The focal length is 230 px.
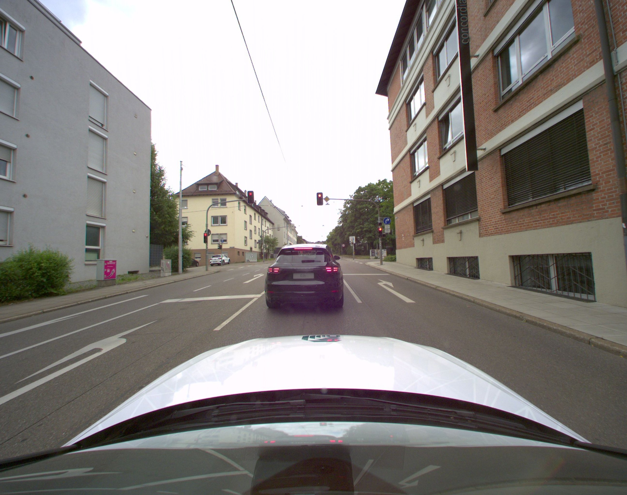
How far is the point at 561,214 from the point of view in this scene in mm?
6265

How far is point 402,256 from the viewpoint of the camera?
1827 centimetres

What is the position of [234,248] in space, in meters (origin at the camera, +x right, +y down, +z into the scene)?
(-13.32, 0.35, 37.44)

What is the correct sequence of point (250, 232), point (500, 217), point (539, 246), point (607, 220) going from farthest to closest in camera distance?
point (250, 232)
point (500, 217)
point (539, 246)
point (607, 220)

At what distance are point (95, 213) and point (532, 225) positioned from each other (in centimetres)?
2082

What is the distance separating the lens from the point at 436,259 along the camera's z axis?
13.0 metres

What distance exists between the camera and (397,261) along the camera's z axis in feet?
64.4

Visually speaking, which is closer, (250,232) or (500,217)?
(500,217)

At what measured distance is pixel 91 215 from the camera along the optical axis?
1366 centimetres

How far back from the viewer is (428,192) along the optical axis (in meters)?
13.6

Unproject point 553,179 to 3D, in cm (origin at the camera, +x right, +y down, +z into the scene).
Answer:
(657, -184, 654)

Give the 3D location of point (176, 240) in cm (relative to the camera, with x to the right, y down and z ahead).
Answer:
(-1281, -47, 2130)

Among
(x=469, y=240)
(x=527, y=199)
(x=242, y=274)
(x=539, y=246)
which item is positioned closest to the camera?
(x=539, y=246)

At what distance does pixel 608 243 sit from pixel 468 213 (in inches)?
210

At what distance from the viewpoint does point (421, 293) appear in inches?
308

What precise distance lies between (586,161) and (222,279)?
15.0m

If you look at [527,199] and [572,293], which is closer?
[572,293]

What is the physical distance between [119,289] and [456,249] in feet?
51.3

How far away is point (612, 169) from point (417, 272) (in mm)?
8125

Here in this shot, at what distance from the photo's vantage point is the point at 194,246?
37563 millimetres

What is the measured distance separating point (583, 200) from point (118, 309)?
1268 cm

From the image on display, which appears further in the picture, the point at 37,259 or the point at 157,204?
the point at 157,204

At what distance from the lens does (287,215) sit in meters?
76.2
